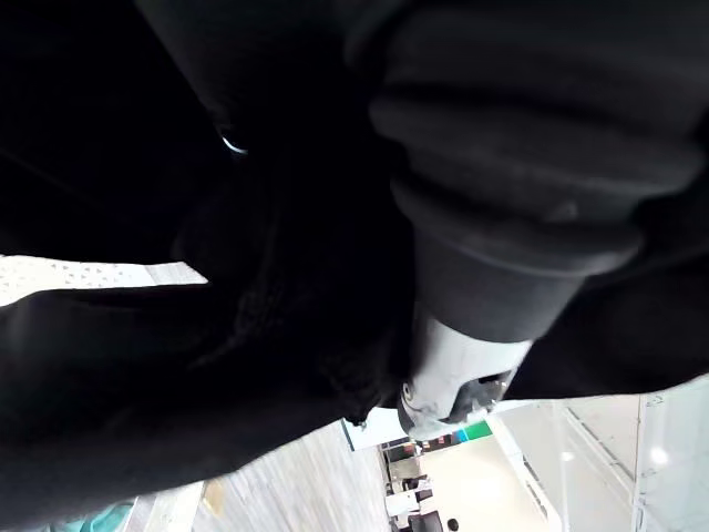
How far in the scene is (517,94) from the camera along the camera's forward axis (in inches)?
1.95

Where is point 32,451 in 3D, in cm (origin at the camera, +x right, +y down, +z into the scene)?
(-9.1, 4.8, 9.0)

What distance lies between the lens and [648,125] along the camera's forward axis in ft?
0.16

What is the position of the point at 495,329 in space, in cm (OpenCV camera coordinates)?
(2.9, 1.2, 7.4)

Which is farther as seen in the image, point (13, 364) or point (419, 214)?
point (13, 364)

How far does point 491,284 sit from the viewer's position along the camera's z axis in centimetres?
6.5

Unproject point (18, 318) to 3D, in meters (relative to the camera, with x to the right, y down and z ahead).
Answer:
(-0.110, 0.014, 0.105)

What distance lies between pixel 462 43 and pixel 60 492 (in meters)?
0.14

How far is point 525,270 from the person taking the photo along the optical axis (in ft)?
0.20

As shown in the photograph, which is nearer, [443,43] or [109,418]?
[443,43]

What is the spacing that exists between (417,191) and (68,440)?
0.12m

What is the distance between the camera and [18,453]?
0.09 metres

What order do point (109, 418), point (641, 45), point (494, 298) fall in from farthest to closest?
1. point (109, 418)
2. point (494, 298)
3. point (641, 45)

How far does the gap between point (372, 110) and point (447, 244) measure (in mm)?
28

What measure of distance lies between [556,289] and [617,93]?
33 mm

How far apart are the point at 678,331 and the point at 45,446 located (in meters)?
0.19

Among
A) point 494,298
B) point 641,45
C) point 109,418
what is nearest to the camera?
point 641,45

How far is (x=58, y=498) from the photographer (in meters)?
0.09

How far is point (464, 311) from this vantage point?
2.86 inches

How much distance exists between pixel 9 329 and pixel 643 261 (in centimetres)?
19.6

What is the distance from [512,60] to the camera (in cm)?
4.7

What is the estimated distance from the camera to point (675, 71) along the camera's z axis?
4.4 centimetres
